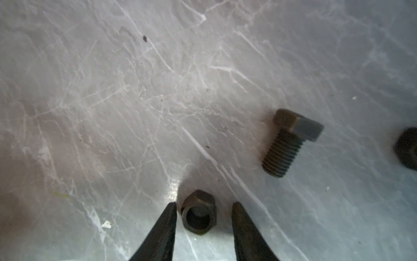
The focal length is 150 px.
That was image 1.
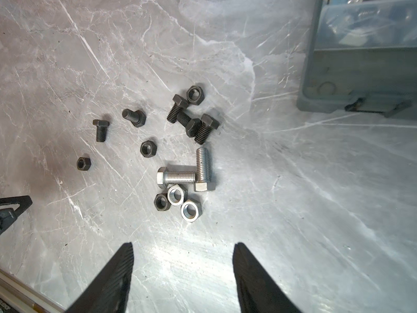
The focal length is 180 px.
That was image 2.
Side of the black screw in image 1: right.
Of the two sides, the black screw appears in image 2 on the left.
